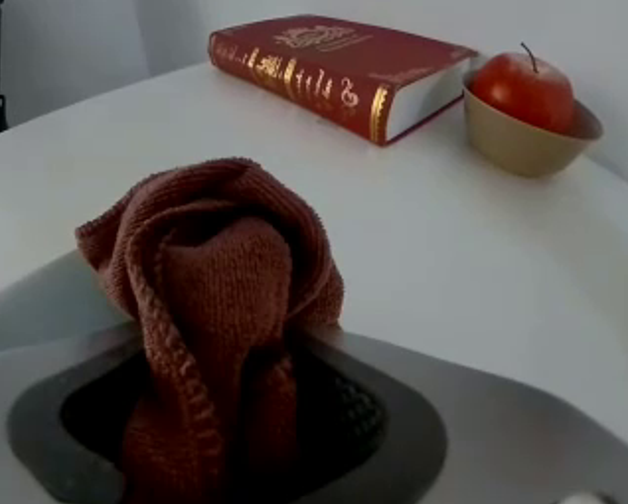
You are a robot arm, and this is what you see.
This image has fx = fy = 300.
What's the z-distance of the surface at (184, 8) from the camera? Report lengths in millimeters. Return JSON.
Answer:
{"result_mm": 613}
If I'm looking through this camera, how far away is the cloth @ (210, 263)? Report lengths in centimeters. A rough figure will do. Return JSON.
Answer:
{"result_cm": 8}
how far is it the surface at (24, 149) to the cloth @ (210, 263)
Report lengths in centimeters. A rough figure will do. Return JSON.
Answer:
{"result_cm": 32}
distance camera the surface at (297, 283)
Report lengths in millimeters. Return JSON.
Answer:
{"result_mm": 105}
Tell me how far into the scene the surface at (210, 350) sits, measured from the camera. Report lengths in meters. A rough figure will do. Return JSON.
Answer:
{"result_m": 0.08}
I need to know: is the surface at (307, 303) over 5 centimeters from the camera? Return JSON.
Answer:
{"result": true}
